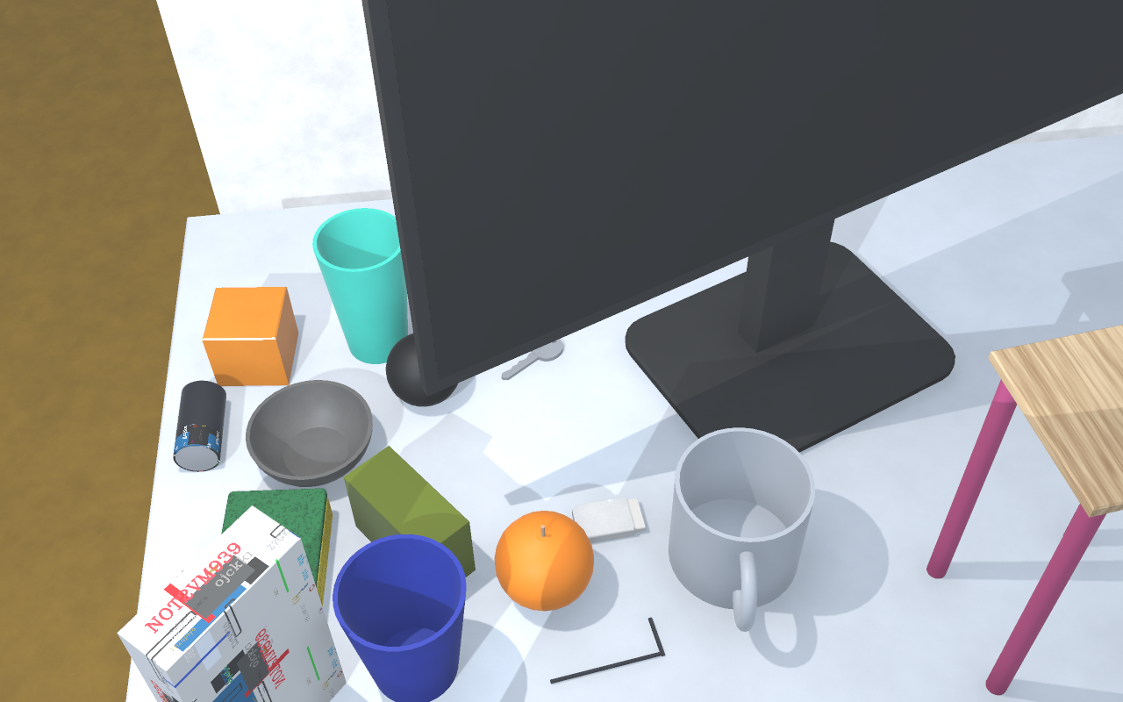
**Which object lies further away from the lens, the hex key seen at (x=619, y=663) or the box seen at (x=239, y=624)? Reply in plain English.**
Comparing the box seen at (x=239, y=624) and the hex key seen at (x=619, y=663), the more distant object is the hex key.

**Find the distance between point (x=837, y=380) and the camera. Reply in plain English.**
Point (x=837, y=380) appears at a camera distance of 94 centimeters.

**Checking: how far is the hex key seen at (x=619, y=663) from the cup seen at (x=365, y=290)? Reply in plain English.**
In the real scene, the hex key seen at (x=619, y=663) and the cup seen at (x=365, y=290) are separated by 32 centimeters, point to point.

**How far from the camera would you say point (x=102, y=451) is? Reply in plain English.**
Point (x=102, y=451) sits 206 centimeters from the camera.

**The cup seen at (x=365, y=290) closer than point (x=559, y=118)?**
no

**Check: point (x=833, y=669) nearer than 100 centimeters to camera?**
yes

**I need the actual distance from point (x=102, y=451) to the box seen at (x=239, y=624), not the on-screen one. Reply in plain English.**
Measured point to point, point (x=102, y=451) and the box seen at (x=239, y=624) are 154 centimeters apart.

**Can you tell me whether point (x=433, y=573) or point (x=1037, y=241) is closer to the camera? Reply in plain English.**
Measured from the camera, the closer of point (x=433, y=573) and point (x=1037, y=241) is point (x=433, y=573).

